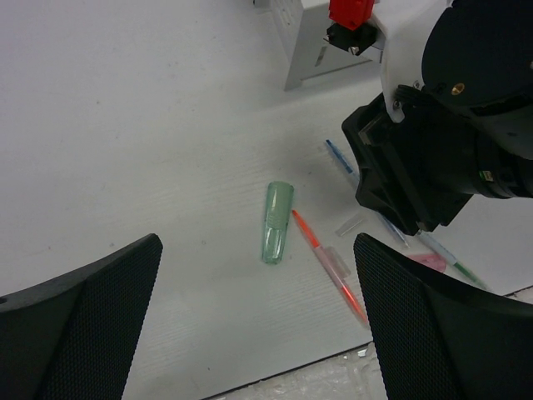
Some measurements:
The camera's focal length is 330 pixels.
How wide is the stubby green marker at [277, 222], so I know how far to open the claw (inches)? 0.9 in
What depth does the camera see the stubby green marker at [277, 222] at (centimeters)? 33.1 cm
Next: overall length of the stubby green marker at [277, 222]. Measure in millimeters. 84 mm
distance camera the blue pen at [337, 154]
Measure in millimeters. 356 mm
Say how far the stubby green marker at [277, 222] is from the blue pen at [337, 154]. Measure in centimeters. 10.1 cm
